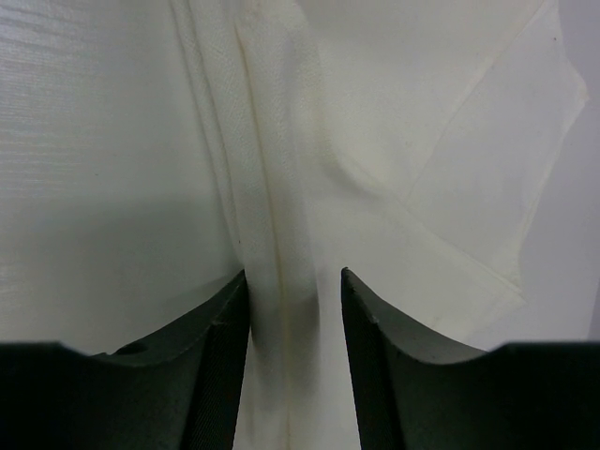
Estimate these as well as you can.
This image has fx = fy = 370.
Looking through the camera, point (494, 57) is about 22.6 centimetres away.
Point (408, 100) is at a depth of 18.7 centimetres.
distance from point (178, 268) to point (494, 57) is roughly 22.5 centimetres
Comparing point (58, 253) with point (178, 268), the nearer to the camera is point (58, 253).
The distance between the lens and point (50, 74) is 10.1 centimetres.
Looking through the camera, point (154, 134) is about 12.0 centimetres away.
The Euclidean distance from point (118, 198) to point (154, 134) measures 2.4 centimetres.
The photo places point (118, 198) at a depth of 11.7 centimetres.
